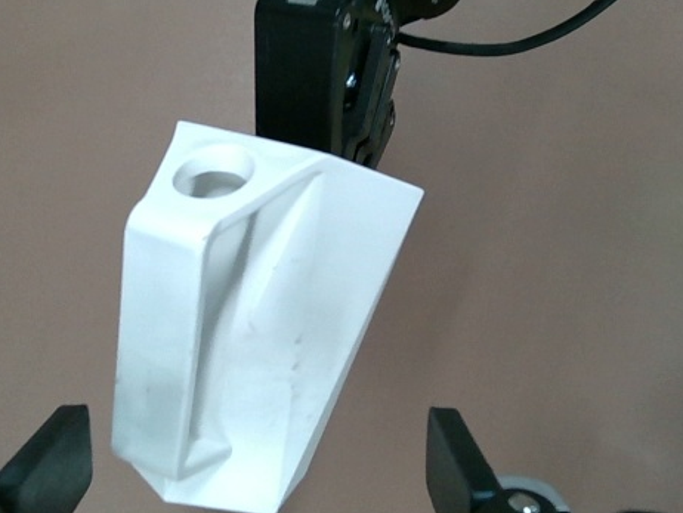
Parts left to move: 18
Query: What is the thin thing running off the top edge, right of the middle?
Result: It is a black cable.
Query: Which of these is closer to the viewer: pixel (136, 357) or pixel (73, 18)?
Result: pixel (136, 357)
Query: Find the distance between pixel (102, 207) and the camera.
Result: 55.2 cm
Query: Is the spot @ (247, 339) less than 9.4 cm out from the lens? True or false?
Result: false
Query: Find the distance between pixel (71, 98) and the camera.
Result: 56.0 cm
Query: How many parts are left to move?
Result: There are 18 parts left to move.
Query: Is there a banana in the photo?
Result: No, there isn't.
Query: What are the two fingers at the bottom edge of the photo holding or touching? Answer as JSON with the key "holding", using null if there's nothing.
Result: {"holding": null}
